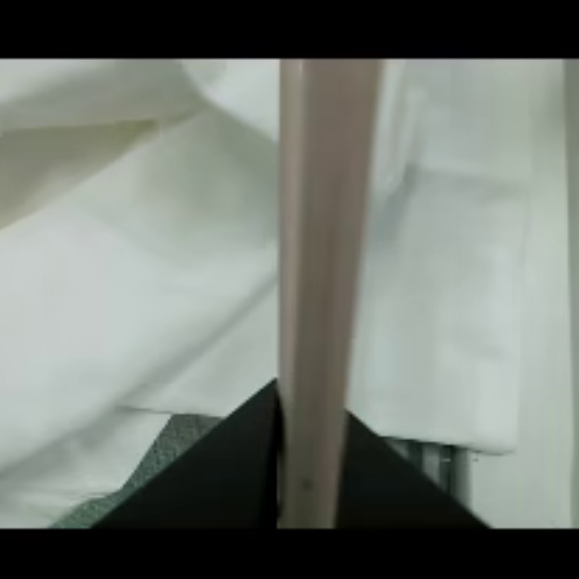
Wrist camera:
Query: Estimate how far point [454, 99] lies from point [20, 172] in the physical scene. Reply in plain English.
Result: roughly 204 millimeters
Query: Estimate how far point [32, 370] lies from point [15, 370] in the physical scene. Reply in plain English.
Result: roughly 6 millimeters
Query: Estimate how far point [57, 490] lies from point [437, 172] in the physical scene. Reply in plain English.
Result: roughly 221 millimeters
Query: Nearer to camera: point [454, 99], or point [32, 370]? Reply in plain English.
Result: Point [32, 370], I think.
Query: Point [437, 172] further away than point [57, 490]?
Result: yes
